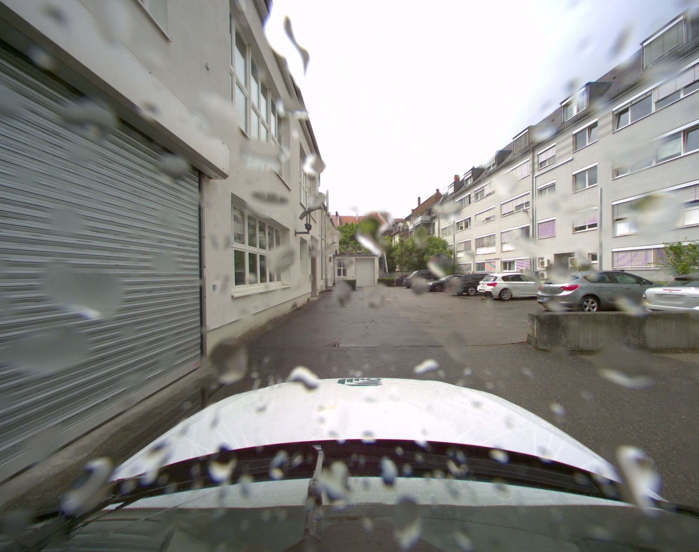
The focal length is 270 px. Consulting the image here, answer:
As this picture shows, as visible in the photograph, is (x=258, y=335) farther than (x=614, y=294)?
No

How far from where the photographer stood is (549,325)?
4.80 metres

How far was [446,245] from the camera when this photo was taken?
39729mm

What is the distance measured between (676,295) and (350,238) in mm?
57994

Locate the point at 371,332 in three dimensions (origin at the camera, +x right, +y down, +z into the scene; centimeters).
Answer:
(51, 132, 635)

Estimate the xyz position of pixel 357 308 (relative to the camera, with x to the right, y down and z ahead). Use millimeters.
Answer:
(328, 1309, 11014)

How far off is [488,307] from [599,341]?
624 centimetres

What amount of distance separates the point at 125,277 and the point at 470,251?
3793 centimetres

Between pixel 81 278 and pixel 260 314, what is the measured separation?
481cm

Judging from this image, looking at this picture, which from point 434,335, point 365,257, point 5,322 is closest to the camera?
point 5,322

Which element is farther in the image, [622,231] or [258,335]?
[622,231]

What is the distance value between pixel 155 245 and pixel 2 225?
1503mm

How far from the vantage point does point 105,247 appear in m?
2.84

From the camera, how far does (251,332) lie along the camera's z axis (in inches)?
256

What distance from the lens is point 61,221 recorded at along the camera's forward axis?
7.94 feet

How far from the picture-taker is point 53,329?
2.36 metres

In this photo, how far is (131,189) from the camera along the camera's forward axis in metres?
3.19

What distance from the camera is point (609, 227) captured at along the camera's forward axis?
17.6 m

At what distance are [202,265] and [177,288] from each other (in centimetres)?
78

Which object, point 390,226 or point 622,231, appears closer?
point 622,231

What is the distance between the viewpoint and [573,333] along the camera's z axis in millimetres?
4784

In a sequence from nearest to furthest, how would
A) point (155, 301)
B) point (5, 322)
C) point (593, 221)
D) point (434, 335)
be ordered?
point (5, 322) < point (155, 301) < point (434, 335) < point (593, 221)

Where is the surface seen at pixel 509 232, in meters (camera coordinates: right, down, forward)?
(16.82, -4.49, 27.70)
